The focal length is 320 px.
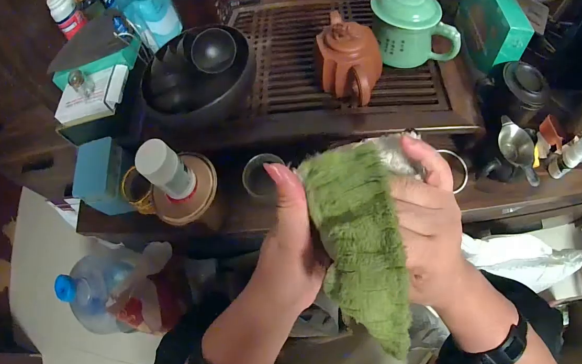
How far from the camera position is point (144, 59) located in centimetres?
45.2

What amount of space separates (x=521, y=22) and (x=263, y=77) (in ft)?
1.27

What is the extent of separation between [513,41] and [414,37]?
0.15 m

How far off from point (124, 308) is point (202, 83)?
43.8cm

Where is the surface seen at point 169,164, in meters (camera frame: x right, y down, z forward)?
(-0.137, -0.019, 0.345)

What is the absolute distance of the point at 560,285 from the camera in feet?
2.17

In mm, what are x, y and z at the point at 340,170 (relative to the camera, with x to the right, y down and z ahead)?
(32, -7, 210)

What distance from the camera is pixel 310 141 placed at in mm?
447

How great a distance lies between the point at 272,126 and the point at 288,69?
9.8 centimetres

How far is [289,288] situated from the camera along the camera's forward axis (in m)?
0.22

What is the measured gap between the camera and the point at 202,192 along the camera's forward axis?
1.322ft

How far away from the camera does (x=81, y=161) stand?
436 mm

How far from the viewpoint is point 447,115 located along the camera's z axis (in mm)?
386

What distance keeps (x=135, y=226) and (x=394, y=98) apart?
0.47 m

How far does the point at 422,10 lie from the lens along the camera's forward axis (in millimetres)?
345

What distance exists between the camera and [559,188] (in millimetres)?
402

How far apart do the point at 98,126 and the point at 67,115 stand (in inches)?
2.45

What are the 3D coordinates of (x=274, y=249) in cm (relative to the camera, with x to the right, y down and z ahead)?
(-1.2, 4.6, 21.6)
